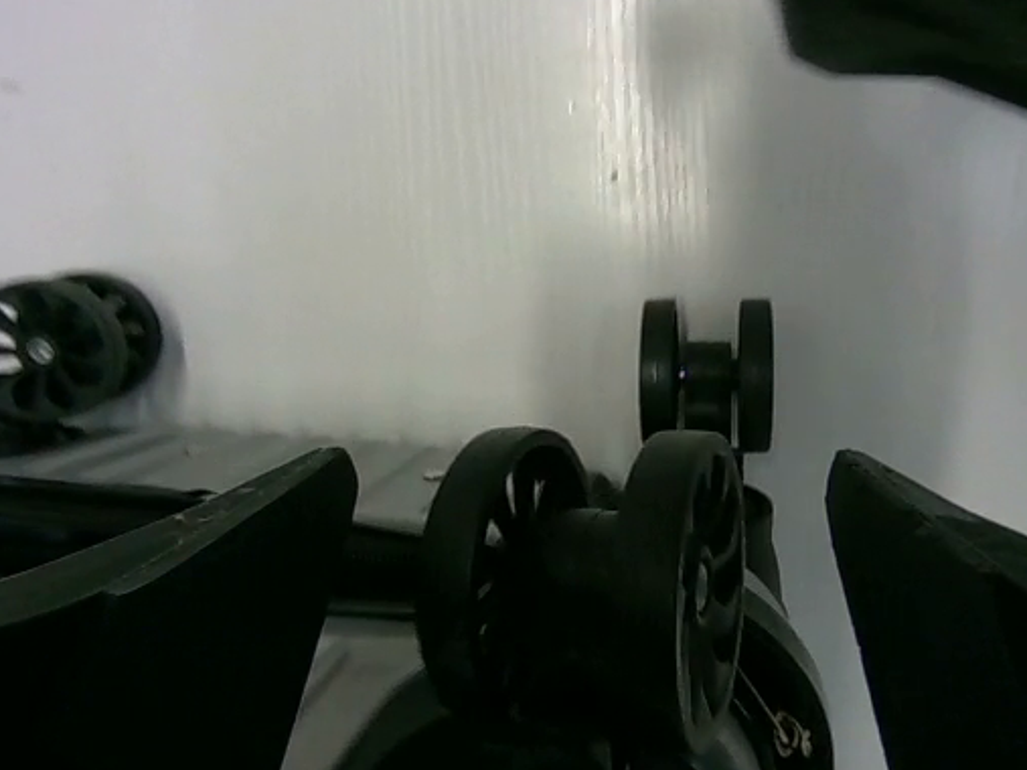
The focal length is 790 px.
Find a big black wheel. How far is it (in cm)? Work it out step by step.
Position in the image: (41, 341)
Endpoints: (45, 282), (45, 422)
Apparent size = 422 − 282 = 140 px
Physical size ≈ 5.2 cm
Distance = focal length × physical size ÷ apparent size = 790 × 5.2 ÷ 140 = 29.3 cm
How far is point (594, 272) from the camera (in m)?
0.299
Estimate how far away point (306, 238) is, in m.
0.309
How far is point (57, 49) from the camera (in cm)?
30.7
